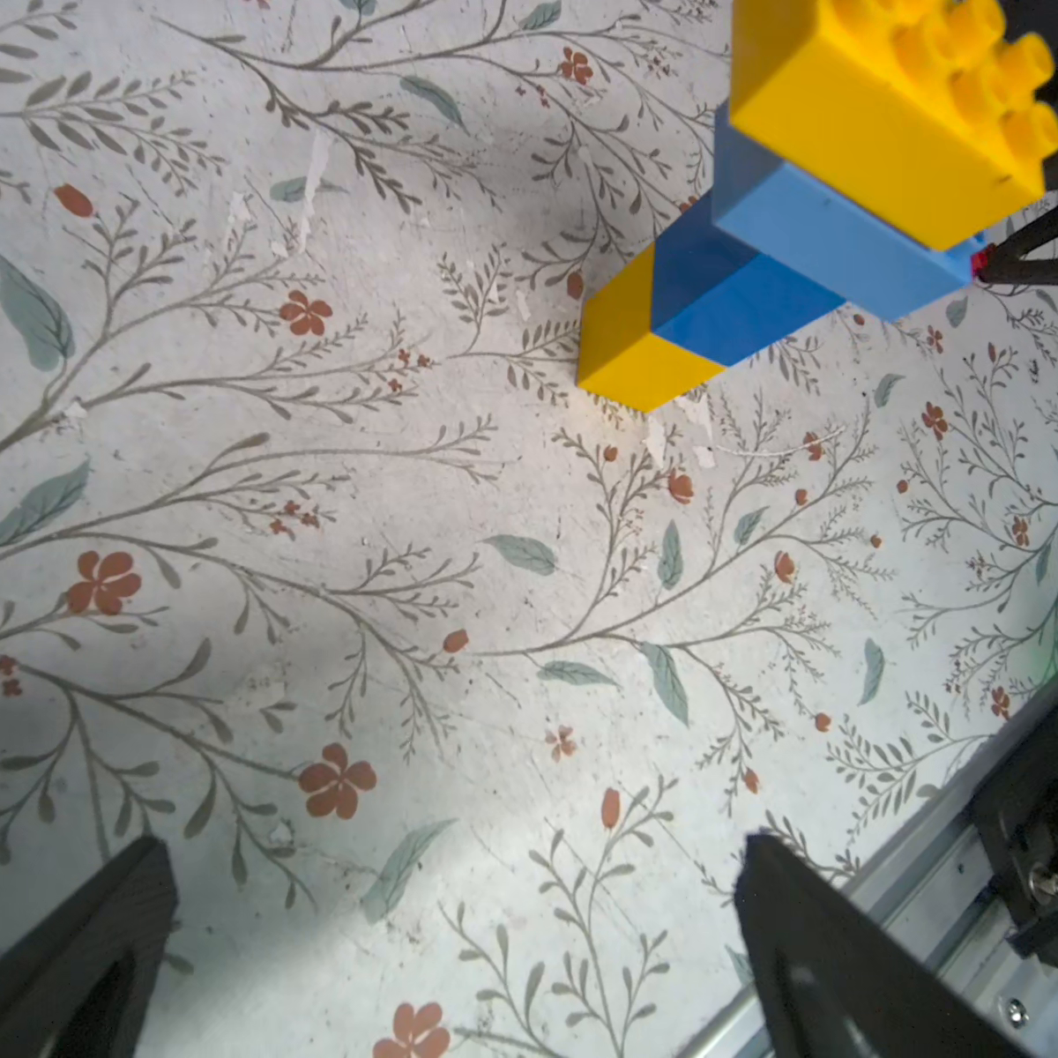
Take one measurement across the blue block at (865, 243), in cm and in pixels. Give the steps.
True size ≈ 6.6 cm
Edges: (714, 166), (956, 290)
Size in pixels = √((956 - 714)² + (290 - 166)²) = 272 px
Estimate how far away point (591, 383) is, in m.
0.21
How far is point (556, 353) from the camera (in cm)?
21.0
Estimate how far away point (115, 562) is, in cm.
14.3
